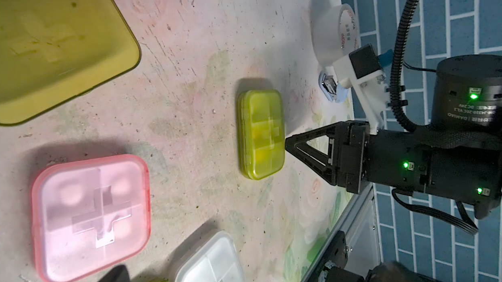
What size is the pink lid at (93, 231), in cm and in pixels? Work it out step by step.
Actual size ≈ 6.9 cm
Edge pixels: (86, 160), (97, 270)
Apparent size = √((97 - 86)² + (270 - 160)²) = 111 px
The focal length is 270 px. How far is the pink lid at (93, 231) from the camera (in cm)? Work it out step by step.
Depth = focal length × actual size / apparent size = 270 × 6.9 / 111 = 16.8 cm
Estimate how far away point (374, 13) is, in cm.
57.7
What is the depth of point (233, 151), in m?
0.308
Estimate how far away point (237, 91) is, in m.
0.311
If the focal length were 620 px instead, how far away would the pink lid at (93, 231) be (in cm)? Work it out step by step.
Depth = focal length × actual size / apparent size = 620 × 6.9 / 111 = 38.5 cm
